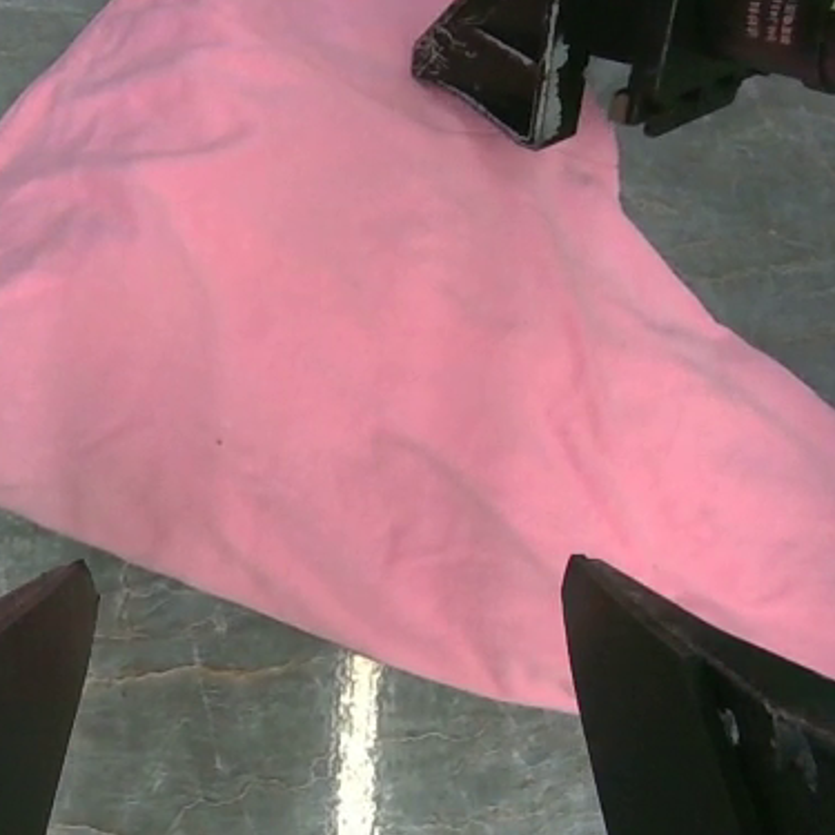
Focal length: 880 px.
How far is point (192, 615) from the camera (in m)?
0.301
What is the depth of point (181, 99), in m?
0.306
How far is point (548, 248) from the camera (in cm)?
32.9
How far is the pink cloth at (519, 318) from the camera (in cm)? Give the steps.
Actual size ≈ 22.6 cm
Edge pixels: (385, 662), (598, 119)
Apparent size = √((598 - 385)² + (662 - 119)²) = 583 px
Distance = focal length · actual size / apparent size = 880 · 22.6 / 583 = 34.1 cm
